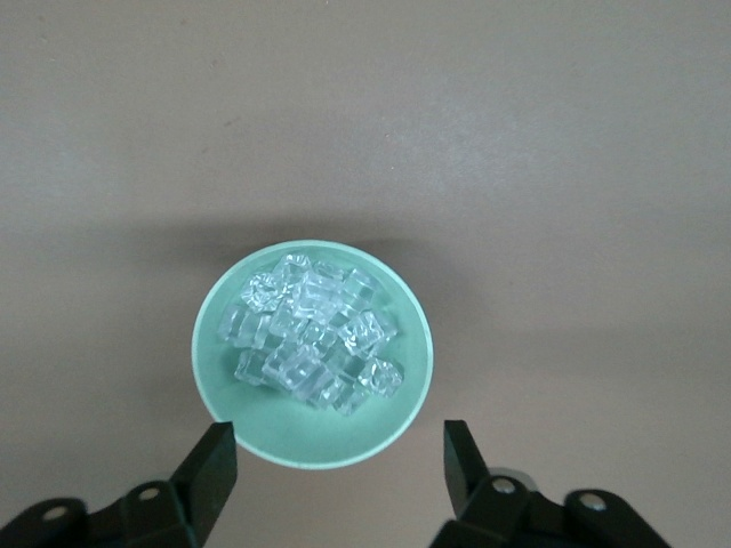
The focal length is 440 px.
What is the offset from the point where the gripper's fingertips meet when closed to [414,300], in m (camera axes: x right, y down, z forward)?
(0.037, -0.046, 0.087)

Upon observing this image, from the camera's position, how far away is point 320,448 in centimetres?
27.4

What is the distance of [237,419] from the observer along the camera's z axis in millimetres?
269

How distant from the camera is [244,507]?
0.326 metres

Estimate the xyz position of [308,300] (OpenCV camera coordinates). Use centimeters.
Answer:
(-3.6, 1.5, 26.9)

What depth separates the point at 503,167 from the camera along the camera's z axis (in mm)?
277

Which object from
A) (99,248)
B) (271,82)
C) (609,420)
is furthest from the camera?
(609,420)

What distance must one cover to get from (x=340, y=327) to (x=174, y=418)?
0.145 meters

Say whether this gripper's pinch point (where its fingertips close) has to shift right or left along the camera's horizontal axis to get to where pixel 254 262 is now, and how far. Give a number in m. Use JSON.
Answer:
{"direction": "left", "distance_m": 0.052}

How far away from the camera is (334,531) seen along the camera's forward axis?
0.330 metres

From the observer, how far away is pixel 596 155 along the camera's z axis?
0.276 m

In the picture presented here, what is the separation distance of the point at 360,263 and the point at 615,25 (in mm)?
209

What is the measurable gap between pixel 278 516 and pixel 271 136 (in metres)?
0.272

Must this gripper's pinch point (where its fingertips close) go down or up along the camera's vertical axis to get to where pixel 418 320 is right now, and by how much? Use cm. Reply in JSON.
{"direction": "up", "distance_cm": 3.4}

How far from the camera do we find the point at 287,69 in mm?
268

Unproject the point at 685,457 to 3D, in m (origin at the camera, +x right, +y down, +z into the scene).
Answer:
(0.229, 0.131, 0.315)

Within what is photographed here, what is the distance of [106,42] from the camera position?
0.870 ft

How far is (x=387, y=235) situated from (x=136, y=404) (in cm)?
21.3

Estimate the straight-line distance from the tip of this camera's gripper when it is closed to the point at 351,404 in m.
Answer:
0.124

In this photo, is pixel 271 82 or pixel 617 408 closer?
pixel 271 82

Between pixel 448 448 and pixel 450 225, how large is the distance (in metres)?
0.170

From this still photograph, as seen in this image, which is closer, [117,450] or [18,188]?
[18,188]

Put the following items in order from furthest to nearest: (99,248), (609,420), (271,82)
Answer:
(609,420) > (99,248) > (271,82)

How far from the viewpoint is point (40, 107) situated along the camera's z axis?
27.3 cm

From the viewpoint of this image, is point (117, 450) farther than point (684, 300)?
Yes

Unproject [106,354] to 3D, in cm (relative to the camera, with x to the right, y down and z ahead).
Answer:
(-18.1, 5.4, 30.3)

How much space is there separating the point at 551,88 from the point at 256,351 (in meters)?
0.244
